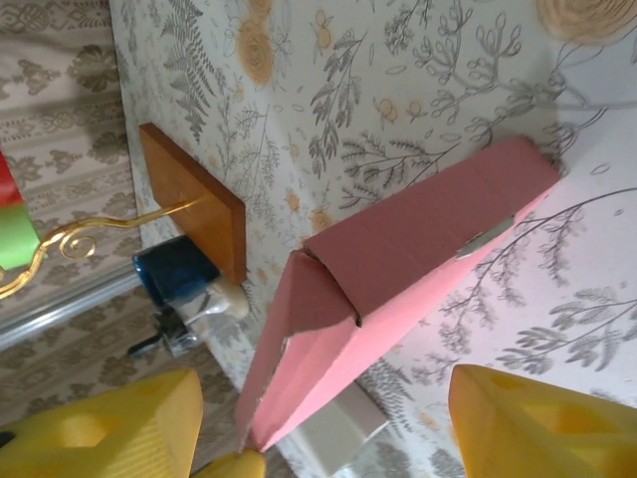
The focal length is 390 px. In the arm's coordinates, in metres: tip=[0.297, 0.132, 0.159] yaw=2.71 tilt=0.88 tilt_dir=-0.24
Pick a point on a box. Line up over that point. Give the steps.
Box: at (398, 269)
Where the gripper would land: (570, 196)
Error right in the image ≈ -0.011 m
Error up in the image ≈ 0.009 m (as if seen from straight overhead; perspective puts the point's pixel below the landing spot)
Image right, in the arm's axes = (cos(yaw), sin(yaw)) = (cos(2.71), sin(2.71)) = (-0.908, 0.418)
Image up, in the arm's axes = (-sin(yaw), cos(yaw)) = (-0.418, -0.908)
Move = error right * image right + error up * image up = -0.011 * (-0.908, 0.418) + 0.009 * (-0.418, -0.908) = (0.006, -0.013) m
Target = tip + move = (0.297, 0.132) + (0.006, -0.013) = (0.303, 0.119) m
Distance to move = sqrt(0.006^2 + (-0.013)^2) = 0.014 m
Lined up already (within 0.02 m)? 0.014 < 0.02, so yes
